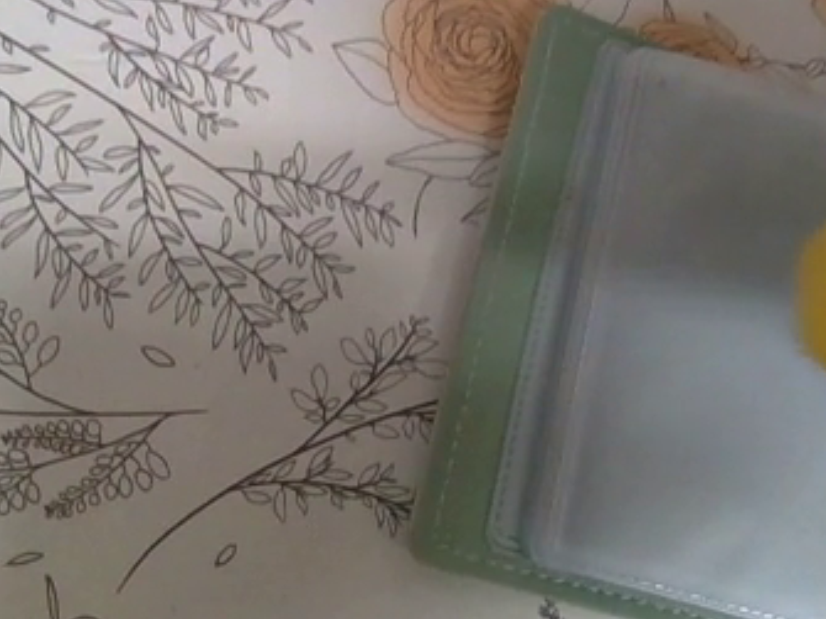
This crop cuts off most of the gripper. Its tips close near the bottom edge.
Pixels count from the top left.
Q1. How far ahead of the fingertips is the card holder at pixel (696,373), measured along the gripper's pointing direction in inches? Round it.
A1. 3 in.

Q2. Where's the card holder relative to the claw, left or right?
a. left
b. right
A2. b. right

